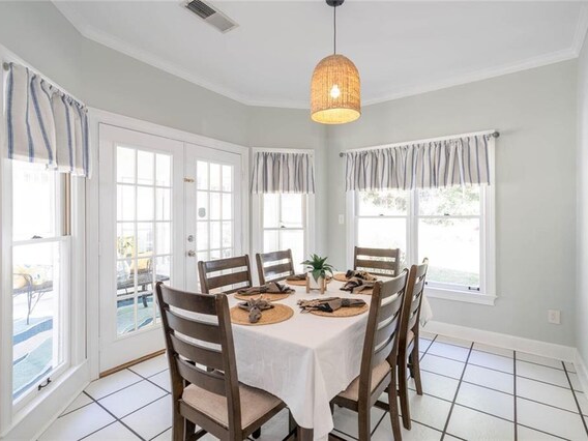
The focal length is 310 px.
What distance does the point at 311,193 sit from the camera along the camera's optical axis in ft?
13.0

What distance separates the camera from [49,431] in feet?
6.32

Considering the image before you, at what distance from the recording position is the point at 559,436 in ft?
5.72

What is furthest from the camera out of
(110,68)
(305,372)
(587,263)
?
(110,68)

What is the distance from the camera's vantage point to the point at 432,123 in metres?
3.35

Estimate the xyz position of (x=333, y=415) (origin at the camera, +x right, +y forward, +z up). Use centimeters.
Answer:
(26, 198, -126)

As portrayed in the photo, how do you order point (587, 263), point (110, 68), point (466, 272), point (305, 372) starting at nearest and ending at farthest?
1. point (305, 372)
2. point (587, 263)
3. point (110, 68)
4. point (466, 272)

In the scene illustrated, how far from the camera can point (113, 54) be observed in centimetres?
264

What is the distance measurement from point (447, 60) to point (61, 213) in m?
3.52

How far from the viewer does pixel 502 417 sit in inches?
75.8

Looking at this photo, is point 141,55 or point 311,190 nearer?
point 141,55

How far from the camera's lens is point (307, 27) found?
240 centimetres

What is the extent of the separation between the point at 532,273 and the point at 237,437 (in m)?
2.96

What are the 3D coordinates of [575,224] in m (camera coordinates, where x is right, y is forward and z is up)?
(2.48, 2.63, -0.03)

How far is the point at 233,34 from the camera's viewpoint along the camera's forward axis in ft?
8.31

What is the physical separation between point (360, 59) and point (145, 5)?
71.2 inches

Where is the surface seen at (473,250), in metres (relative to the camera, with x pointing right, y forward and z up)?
(1.90, 3.18, -0.31)

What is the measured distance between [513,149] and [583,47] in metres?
0.89

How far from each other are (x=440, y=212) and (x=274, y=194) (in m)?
1.98

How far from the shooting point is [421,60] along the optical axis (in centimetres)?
288

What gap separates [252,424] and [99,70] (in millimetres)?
2800

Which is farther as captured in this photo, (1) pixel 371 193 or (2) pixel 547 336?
(1) pixel 371 193
